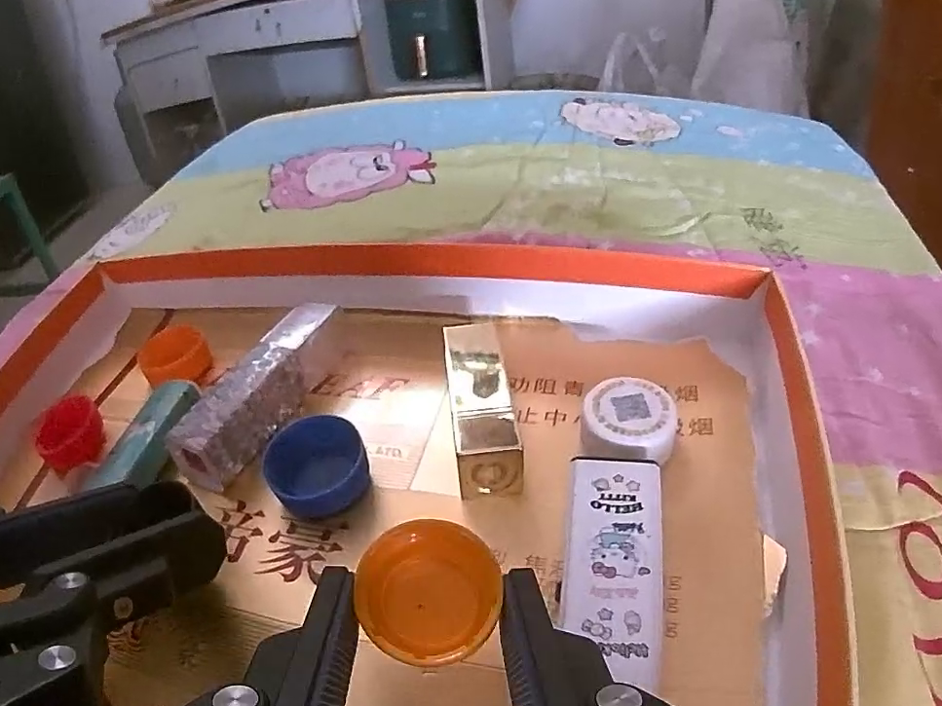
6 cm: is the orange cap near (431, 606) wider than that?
No.

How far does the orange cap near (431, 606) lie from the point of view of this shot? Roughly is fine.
Approx. 12 cm.

